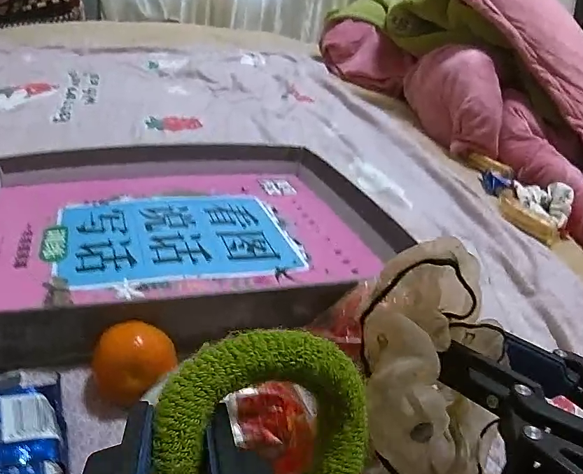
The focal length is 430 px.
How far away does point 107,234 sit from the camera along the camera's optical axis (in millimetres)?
288

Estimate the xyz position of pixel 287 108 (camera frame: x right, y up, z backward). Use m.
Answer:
(0.000, 0.202, -0.664)

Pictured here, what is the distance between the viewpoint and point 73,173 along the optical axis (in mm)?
354

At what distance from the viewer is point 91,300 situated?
22.6cm

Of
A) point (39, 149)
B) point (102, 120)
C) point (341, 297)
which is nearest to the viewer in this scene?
point (341, 297)

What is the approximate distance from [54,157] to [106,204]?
0.080 metres

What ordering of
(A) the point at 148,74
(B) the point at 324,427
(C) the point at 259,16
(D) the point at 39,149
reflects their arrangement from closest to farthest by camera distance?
1. (B) the point at 324,427
2. (D) the point at 39,149
3. (A) the point at 148,74
4. (C) the point at 259,16

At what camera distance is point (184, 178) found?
1.292 ft

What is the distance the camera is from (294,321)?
237mm

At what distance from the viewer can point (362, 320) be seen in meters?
0.173

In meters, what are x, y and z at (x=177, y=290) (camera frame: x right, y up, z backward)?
(-0.067, -0.032, -0.248)

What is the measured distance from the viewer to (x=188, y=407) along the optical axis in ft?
0.328

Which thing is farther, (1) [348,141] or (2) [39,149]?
(1) [348,141]

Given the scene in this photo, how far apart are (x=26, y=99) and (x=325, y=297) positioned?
21.08 inches

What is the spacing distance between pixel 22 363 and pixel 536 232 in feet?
1.826

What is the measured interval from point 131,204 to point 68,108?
11.16 inches

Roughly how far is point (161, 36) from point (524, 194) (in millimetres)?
1103

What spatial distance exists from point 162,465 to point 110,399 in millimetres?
99

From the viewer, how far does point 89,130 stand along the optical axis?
18.19 inches

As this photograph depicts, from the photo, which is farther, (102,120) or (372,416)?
(102,120)

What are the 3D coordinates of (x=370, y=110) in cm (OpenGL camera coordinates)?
(14.0, 21.2, -70.4)

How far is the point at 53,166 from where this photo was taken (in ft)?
1.132

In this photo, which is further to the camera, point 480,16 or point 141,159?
point 480,16
